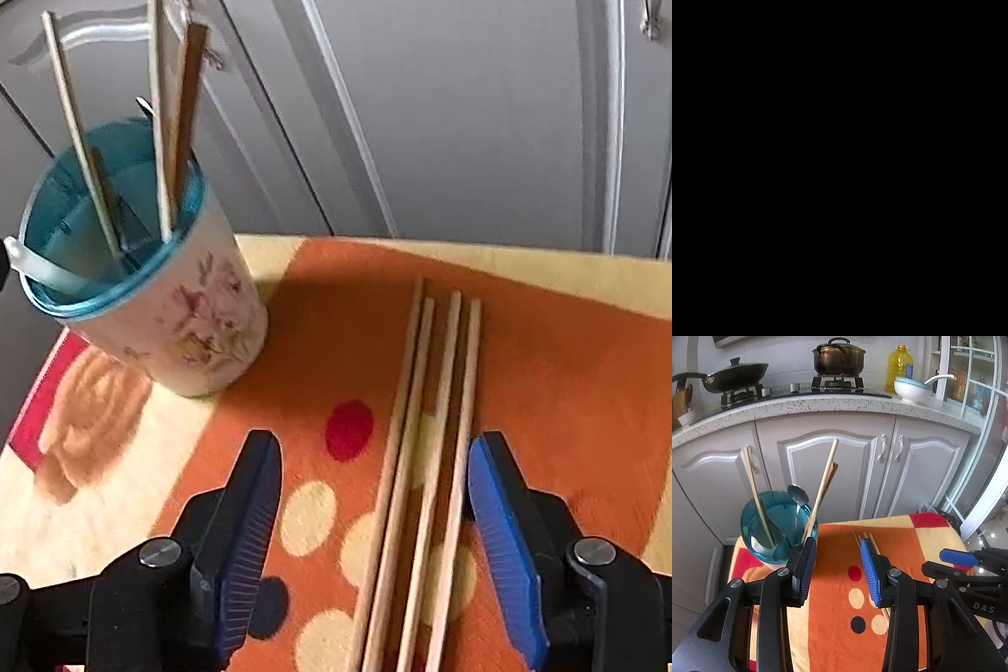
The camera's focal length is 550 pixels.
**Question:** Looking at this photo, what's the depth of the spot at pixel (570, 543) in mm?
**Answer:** About 83 mm

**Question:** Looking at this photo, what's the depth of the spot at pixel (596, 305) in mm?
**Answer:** About 286 mm

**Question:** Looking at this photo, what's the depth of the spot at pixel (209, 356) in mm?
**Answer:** About 312 mm

